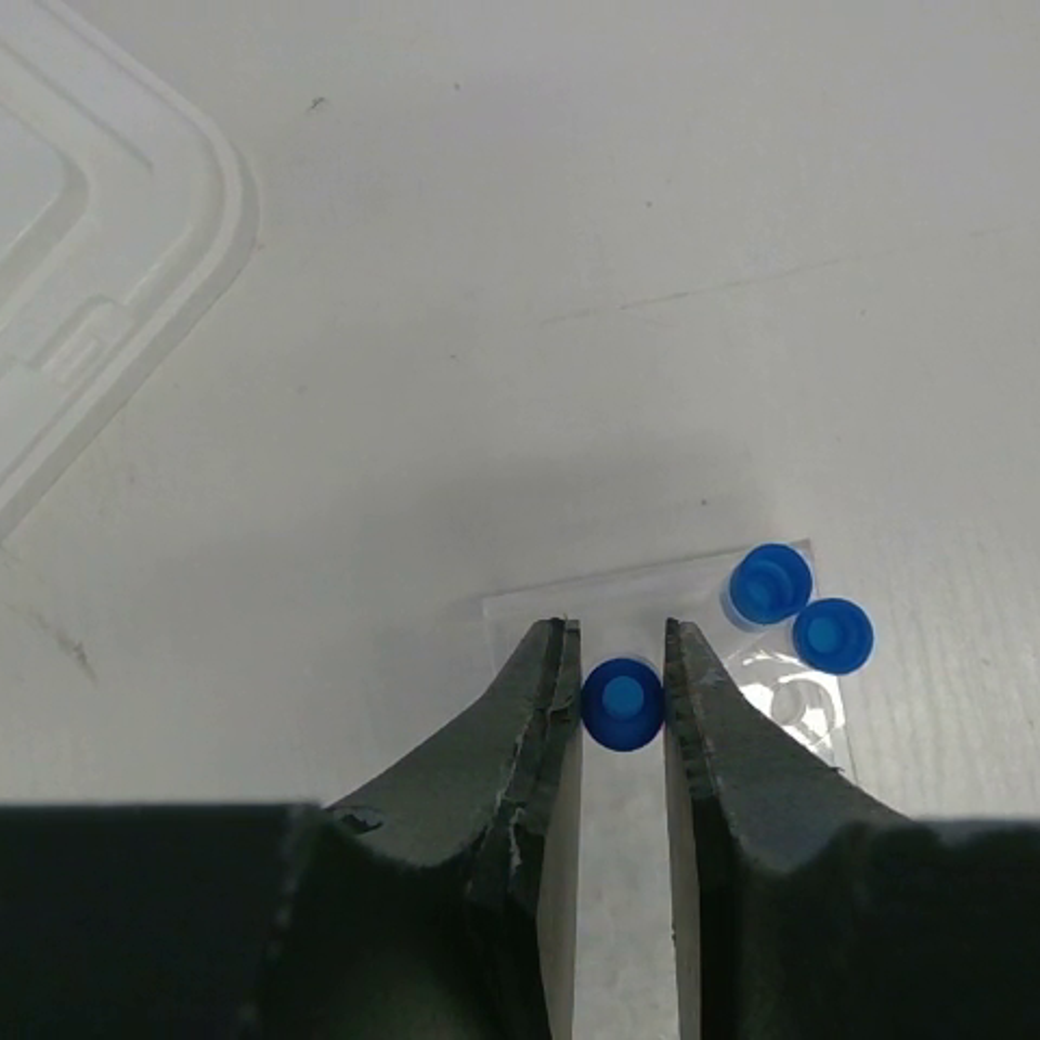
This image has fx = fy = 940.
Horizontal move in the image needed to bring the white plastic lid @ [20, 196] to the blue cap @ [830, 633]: right.
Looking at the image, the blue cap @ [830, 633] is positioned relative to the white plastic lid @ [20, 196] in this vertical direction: down.
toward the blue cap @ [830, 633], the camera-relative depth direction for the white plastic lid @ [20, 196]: closer
